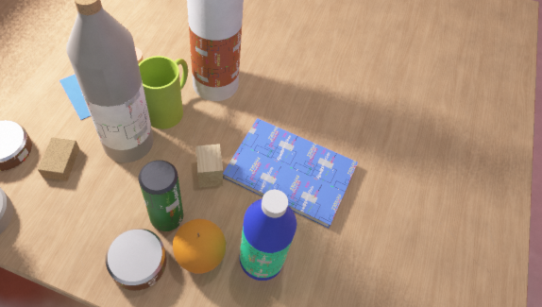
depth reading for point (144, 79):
77.6 cm
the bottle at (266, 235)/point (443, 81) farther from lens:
Point (443, 81)
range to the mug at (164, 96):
73.8 cm
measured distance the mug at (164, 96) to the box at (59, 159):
20.0 cm
